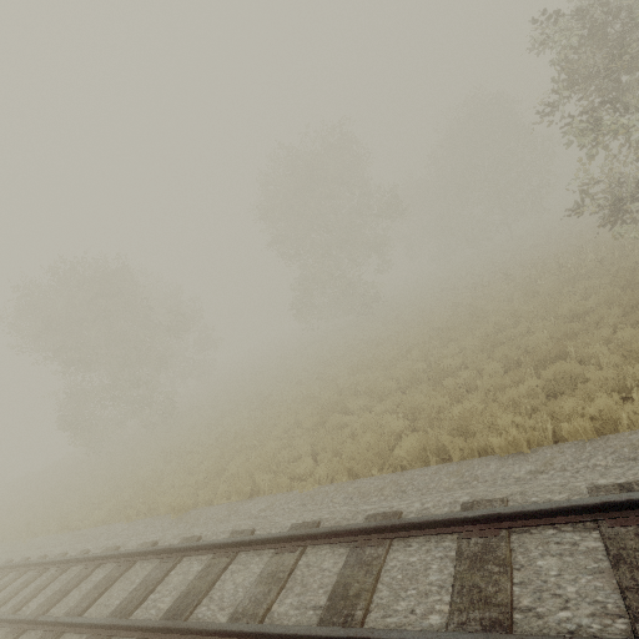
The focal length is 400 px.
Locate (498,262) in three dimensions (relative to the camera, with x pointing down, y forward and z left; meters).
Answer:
(-3.95, 29.24, -12.72)

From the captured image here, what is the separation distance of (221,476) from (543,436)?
874cm

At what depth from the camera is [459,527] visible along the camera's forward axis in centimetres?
458

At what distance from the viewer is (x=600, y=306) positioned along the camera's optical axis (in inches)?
443

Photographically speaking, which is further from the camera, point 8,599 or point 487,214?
point 487,214

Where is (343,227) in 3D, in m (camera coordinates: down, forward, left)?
(-7.42, 33.36, -1.93)

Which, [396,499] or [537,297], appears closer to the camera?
[396,499]

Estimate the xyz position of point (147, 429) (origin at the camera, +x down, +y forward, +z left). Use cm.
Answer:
(749, 2613, 1159)

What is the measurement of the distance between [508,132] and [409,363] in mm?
30711

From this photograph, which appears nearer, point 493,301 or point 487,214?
point 493,301

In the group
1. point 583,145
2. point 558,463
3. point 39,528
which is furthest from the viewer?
point 39,528

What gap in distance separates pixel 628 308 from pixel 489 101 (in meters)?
32.3

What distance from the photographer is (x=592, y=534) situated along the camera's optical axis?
3845 mm

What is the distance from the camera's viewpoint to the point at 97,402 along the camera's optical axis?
929 inches

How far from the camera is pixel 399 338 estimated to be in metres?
18.6

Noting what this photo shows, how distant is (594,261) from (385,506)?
47.9 feet

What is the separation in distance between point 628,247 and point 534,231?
1050 inches

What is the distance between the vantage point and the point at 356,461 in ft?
28.4

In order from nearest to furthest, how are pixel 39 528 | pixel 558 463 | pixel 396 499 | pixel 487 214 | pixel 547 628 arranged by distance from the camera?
pixel 547 628 < pixel 558 463 < pixel 396 499 < pixel 39 528 < pixel 487 214

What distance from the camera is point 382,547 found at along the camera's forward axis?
485 centimetres

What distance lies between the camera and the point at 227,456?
12910 mm

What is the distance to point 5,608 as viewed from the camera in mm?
8117
